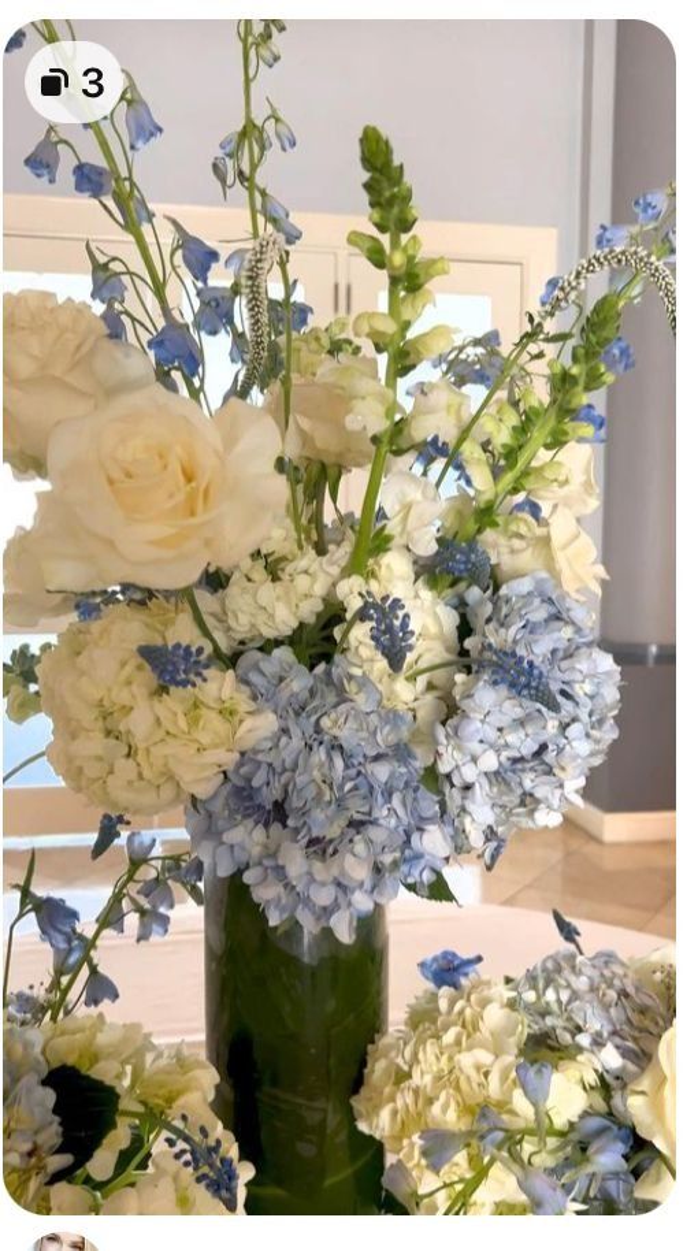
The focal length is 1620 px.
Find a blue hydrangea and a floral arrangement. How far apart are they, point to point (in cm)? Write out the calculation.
Blue hydrangea: pixel (322, 801), depth ≈ 99.4 cm
Floral arrangement: pixel (531, 1088), depth ≈ 95.9 cm
Offset in the image plane ≈ 20.8 cm
Depth offset = 99.4 - 95.9 = 3.5 cm
Distance = sqrt(offset in the image plane^2 + depth offset^2) = sqrt(20.8^2 + 3.5^2) = 21.1 cm
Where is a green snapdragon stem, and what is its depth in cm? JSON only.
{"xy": [386, 433], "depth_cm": 99.2}
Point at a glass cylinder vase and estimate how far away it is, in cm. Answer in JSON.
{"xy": [293, 1053], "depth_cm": 112.6}
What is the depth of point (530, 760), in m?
1.051
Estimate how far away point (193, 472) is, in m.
0.927
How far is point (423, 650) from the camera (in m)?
1.047
